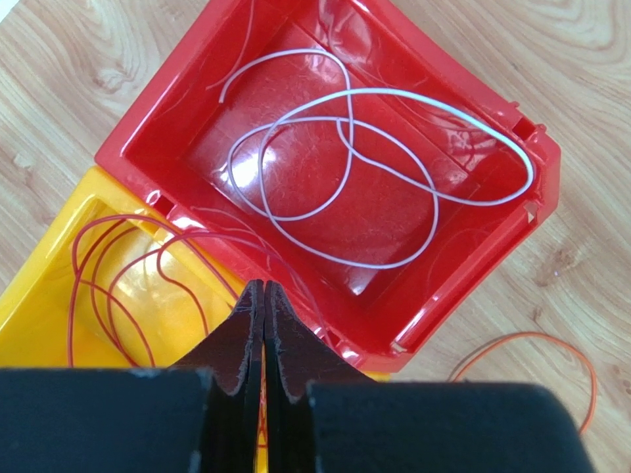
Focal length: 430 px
Side offset from my fingertips to the red plastic bin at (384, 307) (millimetres)? Leave out the unit. Use signs: + is right.
+67

depth of the red plastic bin
In millimetres, please. Leave out the unit.
242

